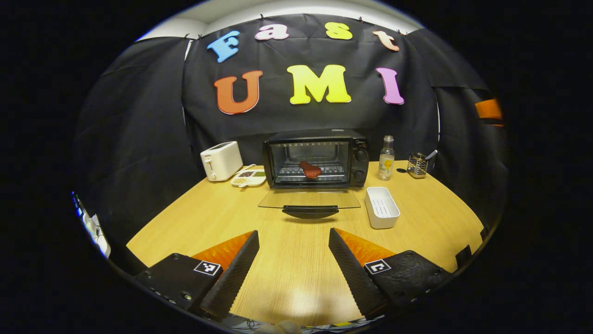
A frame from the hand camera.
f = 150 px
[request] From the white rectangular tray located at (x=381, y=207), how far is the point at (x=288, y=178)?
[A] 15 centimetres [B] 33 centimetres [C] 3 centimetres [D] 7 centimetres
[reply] B
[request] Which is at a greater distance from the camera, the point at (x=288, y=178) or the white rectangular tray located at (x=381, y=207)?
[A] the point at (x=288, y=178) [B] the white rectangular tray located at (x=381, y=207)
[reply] A
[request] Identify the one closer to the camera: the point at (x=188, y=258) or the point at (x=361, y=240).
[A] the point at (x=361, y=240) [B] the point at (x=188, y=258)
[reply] B
